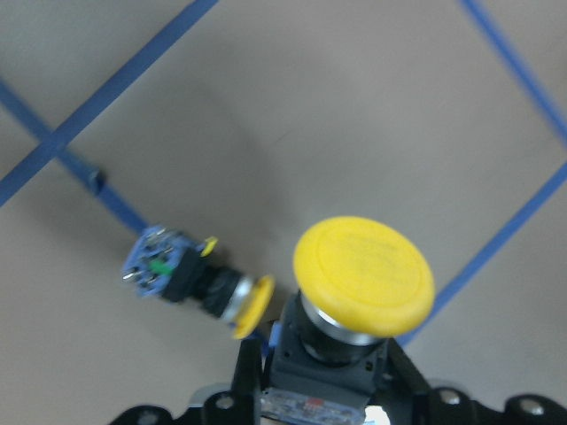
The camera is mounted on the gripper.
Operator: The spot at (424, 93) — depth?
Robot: approximately 0.264 m
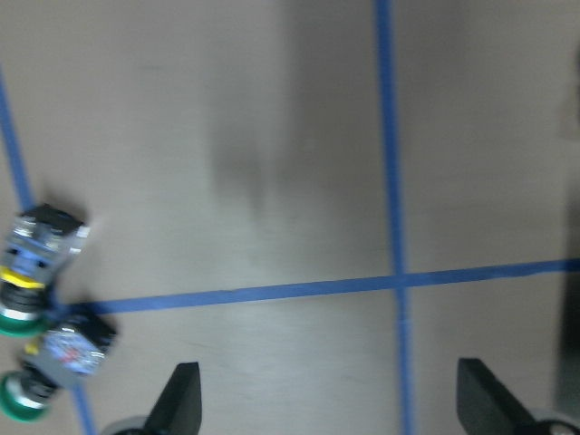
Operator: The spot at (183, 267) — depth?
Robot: approximately 0.291 m
